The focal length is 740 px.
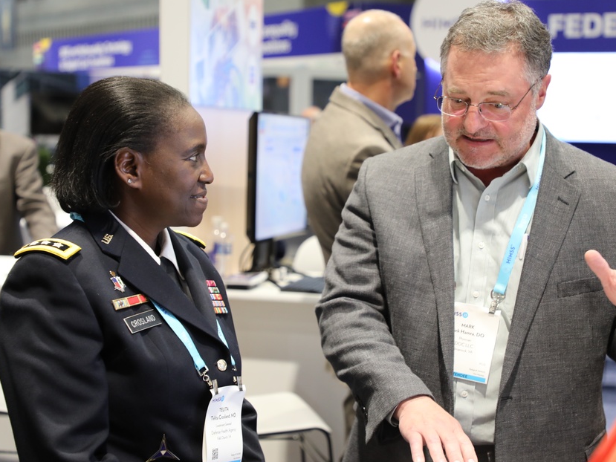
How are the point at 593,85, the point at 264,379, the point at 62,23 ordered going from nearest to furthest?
the point at 264,379 < the point at 593,85 < the point at 62,23

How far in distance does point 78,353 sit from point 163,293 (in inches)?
8.3

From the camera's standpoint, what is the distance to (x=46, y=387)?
52.2 inches

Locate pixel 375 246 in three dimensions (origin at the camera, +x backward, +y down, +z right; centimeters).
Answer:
(-167, 3, 15)

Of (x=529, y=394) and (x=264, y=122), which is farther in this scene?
(x=264, y=122)

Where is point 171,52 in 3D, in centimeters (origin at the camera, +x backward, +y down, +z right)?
(-275, -66, -51)

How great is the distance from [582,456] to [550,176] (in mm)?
597

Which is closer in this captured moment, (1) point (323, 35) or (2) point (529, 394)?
(2) point (529, 394)

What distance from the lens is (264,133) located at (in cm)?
315

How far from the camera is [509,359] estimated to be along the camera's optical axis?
4.90 feet

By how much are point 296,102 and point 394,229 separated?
7861 mm

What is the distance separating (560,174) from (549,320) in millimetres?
319

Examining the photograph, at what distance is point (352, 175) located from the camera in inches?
108

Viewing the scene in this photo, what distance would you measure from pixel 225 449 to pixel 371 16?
6.91 feet

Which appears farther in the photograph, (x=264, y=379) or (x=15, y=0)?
(x=15, y=0)

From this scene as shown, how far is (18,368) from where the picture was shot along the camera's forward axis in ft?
4.36

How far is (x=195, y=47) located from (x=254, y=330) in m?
1.17

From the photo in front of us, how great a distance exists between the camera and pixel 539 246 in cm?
153

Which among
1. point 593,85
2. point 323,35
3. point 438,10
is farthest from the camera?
point 323,35

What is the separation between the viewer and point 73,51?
1056cm

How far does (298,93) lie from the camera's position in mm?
9270

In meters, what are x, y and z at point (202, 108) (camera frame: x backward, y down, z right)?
(-3.00, -0.50, -0.43)

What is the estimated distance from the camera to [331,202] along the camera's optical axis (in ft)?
9.22
